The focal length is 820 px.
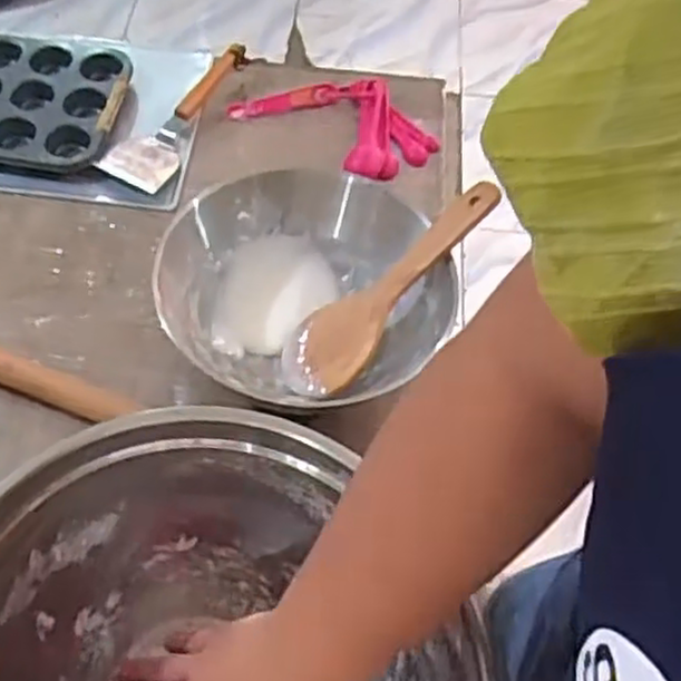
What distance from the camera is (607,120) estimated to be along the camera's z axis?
0.739ft

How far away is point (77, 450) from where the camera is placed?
1.606 feet

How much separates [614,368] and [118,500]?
1.311ft

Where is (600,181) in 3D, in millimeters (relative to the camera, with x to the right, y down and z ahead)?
(68, -43, 231)

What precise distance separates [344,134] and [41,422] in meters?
0.46

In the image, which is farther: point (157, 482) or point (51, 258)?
point (51, 258)

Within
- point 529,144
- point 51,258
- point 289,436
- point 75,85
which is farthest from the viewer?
point 75,85

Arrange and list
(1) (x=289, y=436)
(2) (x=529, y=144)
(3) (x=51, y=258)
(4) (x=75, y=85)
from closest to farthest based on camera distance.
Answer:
(2) (x=529, y=144), (1) (x=289, y=436), (3) (x=51, y=258), (4) (x=75, y=85)

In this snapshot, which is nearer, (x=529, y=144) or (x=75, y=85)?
(x=529, y=144)

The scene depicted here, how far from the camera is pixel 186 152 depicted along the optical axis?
865mm

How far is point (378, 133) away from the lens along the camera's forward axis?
0.87m

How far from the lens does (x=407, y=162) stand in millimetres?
873

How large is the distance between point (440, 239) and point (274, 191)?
158 mm

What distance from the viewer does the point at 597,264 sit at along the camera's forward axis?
240 millimetres

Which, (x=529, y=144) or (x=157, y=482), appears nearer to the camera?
(x=529, y=144)

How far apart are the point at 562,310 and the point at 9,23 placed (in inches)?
76.40

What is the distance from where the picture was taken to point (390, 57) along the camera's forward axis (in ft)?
6.28

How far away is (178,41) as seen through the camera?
1.95 metres

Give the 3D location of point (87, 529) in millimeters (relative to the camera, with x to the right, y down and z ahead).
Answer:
(-174, 130, 544)

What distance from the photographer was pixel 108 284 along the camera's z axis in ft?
2.50

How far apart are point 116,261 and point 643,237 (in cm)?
62.5

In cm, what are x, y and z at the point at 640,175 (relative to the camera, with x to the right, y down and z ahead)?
(7.6, -4.3, 22.5)

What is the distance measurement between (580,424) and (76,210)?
0.60m
